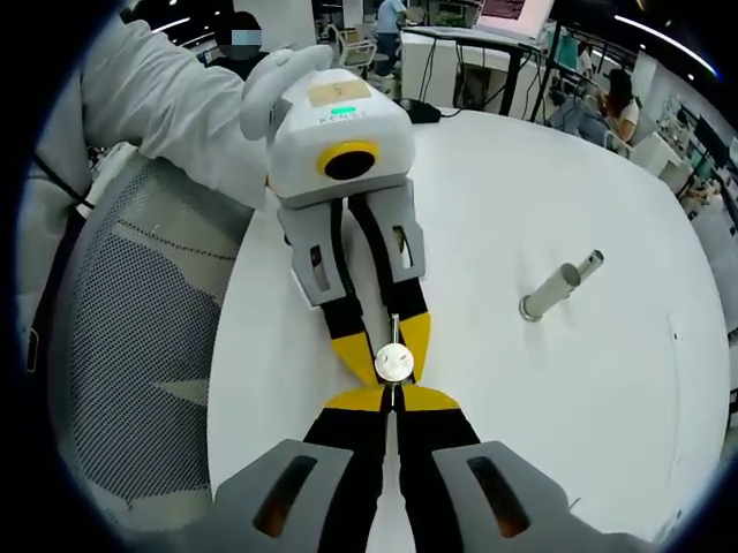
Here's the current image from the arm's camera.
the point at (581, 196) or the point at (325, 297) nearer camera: The point at (325, 297)
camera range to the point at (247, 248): 23.0 centimetres
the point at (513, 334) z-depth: 17.7 centimetres
